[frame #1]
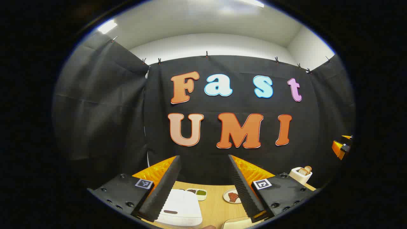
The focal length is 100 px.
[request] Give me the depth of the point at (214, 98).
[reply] 83 cm
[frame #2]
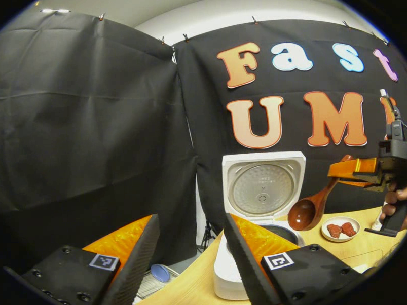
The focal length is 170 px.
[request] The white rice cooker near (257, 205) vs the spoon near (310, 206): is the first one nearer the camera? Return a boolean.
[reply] False
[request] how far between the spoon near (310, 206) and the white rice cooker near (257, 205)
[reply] 21 cm
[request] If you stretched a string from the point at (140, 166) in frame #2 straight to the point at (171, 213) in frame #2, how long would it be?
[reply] 40 cm
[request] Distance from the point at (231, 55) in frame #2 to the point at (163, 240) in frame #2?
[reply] 139 cm
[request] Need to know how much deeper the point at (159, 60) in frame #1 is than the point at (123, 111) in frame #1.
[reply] 36 cm
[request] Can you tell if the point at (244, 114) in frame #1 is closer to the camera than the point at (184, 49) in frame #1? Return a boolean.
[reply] True
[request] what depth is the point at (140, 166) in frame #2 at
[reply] 70 cm
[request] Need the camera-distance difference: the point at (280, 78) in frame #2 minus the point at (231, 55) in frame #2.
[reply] -12 cm
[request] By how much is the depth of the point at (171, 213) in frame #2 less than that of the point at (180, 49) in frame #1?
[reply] 20 cm
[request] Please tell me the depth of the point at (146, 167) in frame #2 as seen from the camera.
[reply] 73 cm
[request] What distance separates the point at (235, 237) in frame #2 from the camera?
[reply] 11 cm
